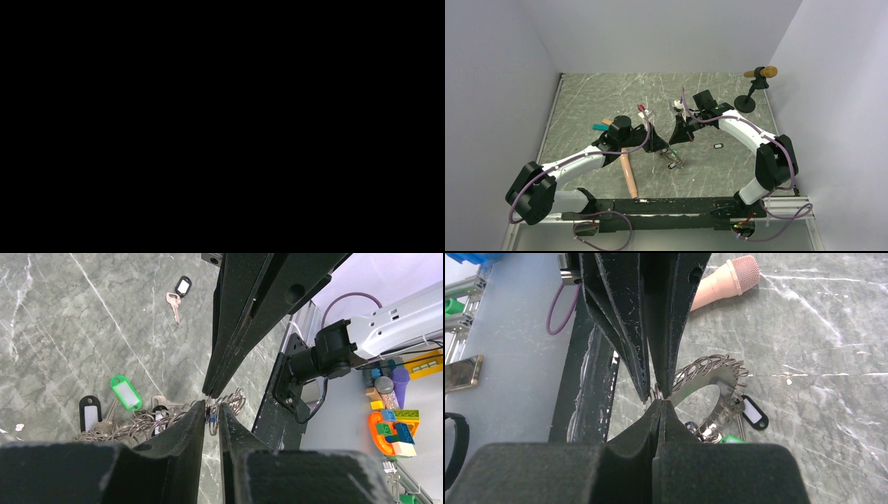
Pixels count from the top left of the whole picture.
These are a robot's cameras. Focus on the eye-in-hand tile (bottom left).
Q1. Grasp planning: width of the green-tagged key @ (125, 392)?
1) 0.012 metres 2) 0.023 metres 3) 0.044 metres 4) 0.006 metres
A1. 2

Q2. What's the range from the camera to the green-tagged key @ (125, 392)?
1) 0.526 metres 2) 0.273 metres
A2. 2

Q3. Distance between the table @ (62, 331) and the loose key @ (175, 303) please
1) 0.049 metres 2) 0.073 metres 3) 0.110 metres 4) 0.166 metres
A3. 4

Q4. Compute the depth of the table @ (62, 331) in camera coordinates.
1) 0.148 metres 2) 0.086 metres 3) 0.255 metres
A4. 3

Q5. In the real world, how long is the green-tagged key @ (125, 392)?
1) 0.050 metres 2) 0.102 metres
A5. 1

